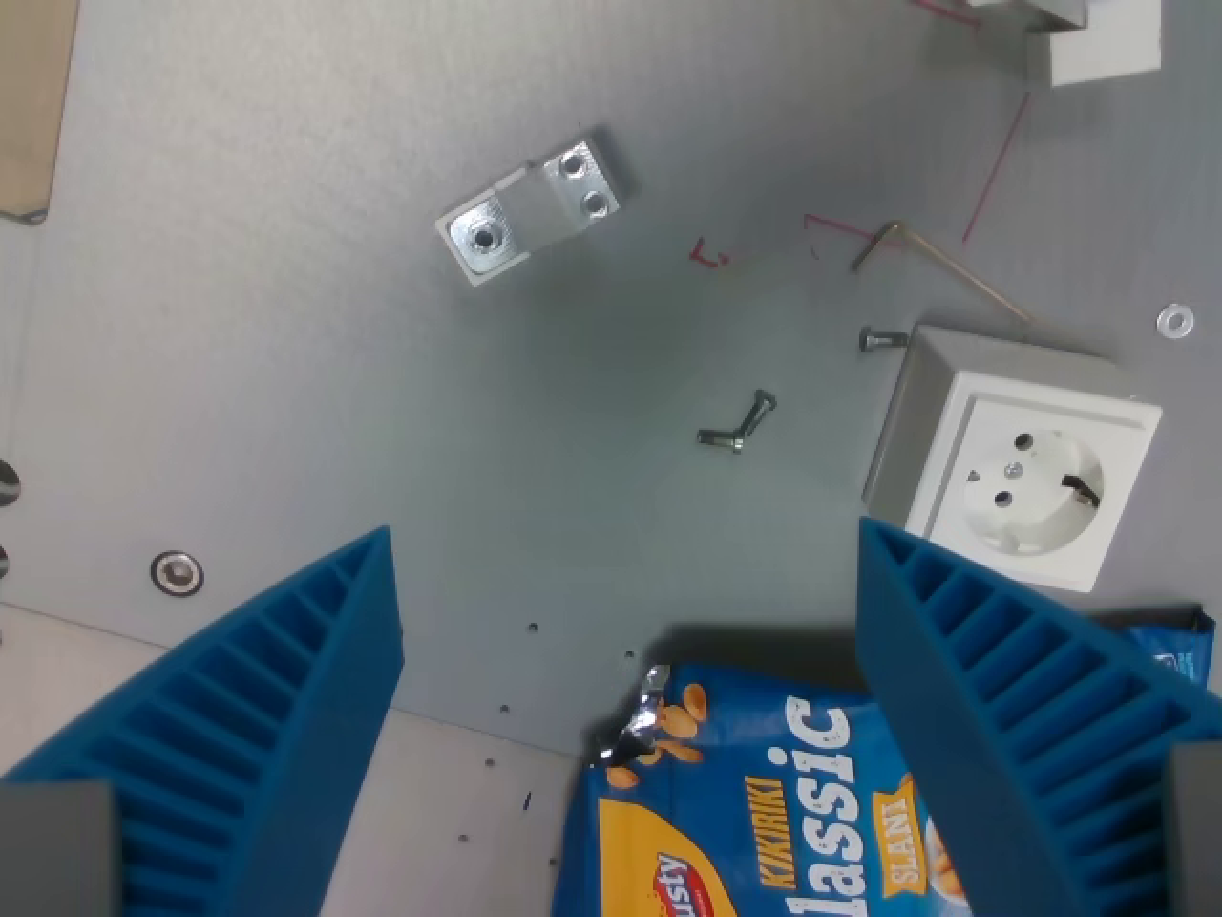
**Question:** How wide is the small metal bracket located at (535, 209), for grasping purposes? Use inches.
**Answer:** Approx. 0.9 inches.

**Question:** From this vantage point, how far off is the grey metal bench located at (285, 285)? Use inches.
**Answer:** Approx. 14.2 inches.

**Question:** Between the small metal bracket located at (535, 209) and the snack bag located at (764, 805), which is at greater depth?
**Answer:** The snack bag.

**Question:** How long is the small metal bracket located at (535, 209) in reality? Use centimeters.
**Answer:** Approx. 5.3 centimeters.

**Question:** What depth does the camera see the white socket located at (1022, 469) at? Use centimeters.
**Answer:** Approx. 35.1 centimeters.

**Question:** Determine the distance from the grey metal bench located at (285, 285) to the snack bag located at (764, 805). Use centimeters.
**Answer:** Approx. 23.5 centimeters.

